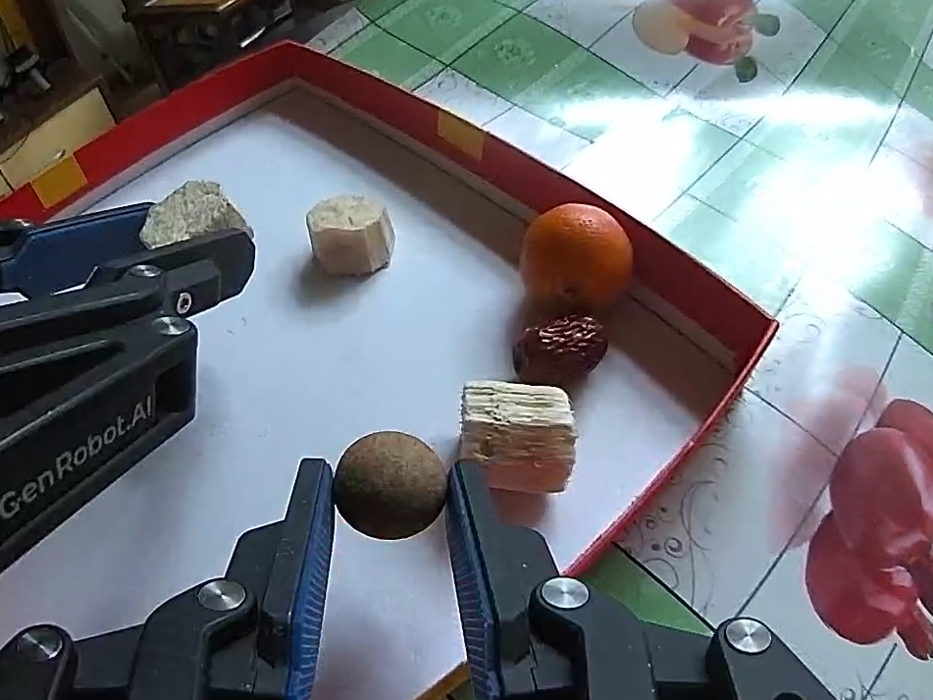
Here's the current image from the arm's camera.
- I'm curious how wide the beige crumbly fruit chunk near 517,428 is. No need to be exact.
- 0.03 m
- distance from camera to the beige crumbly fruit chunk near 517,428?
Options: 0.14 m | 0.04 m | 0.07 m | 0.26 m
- 0.14 m
